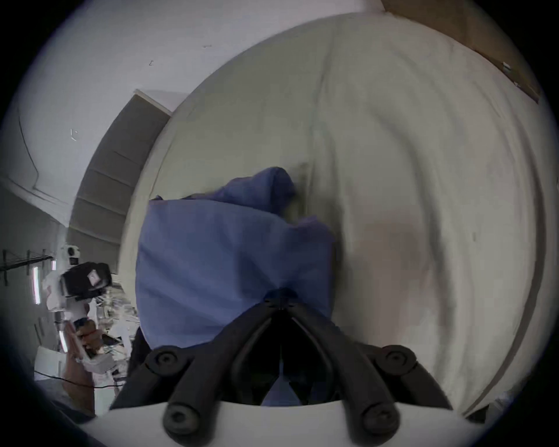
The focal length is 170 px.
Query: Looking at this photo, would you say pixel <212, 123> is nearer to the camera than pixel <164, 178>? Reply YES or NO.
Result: YES
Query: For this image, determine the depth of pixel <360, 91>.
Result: Around 11.5 centimetres.
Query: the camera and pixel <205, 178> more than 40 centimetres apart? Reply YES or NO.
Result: NO
